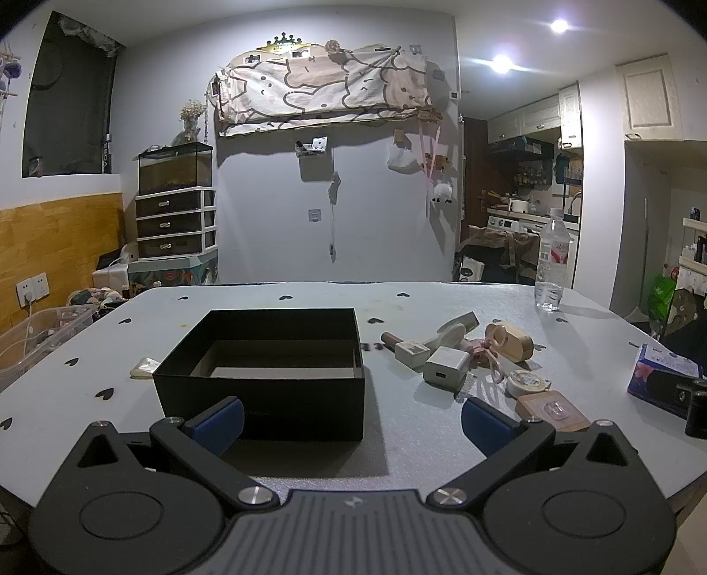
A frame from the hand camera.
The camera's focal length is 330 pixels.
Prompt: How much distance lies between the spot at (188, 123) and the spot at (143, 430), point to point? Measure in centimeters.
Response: approx 141.1 cm

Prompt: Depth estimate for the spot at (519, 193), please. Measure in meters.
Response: Approximately 3.230 m.

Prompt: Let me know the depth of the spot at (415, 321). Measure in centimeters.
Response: 57.5 cm or so.

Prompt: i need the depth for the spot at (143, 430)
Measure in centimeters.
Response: Approximately 28.1 cm.

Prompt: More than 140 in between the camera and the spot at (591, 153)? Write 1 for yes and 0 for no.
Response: 0

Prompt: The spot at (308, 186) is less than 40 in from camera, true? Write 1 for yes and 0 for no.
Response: 0

